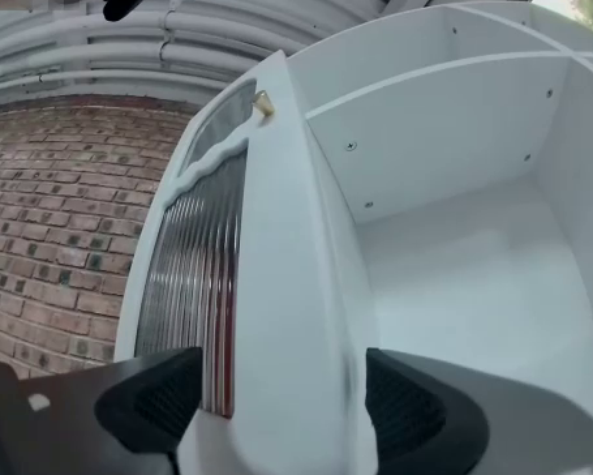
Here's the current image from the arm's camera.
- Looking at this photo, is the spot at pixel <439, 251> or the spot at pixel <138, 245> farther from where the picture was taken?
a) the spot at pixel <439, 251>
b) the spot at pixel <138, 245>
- a) the spot at pixel <439, 251>
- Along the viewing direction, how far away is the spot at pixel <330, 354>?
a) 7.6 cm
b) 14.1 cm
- a) 7.6 cm
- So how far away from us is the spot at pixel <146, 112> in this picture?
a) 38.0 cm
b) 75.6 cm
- b) 75.6 cm
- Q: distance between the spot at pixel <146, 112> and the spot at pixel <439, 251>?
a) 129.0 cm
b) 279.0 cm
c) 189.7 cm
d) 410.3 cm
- a) 129.0 cm
